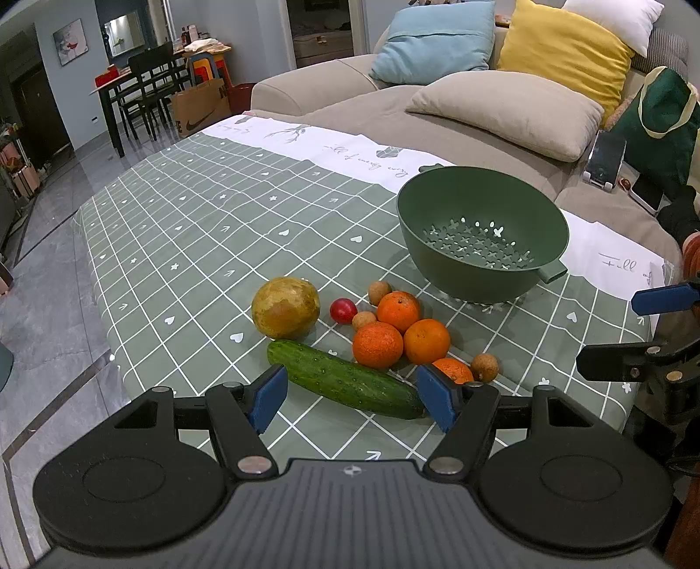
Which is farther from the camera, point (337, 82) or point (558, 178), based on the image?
point (337, 82)

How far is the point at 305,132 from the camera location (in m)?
0.71

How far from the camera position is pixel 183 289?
39.5 cm

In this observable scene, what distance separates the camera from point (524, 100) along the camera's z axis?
0.56 m

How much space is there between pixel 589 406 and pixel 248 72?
2.96 m

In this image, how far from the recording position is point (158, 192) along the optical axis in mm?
607

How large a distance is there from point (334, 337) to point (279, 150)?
19.75 inches

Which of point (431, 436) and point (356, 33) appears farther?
point (356, 33)

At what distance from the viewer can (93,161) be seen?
2494 mm

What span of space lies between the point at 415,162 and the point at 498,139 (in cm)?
23.7

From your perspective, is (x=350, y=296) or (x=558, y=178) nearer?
(x=350, y=296)

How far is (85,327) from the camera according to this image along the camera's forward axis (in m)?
0.93

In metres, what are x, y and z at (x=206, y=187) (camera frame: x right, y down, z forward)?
(-0.288, -0.206, 0.579)

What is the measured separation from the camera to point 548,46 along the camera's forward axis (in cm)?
63.4

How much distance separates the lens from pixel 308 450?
0.826ft

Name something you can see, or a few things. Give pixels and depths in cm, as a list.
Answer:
- cucumber (346,379): 25.9 cm

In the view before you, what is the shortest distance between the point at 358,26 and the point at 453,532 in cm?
321.5

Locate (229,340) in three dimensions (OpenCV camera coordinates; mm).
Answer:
(-132, 53, 334)
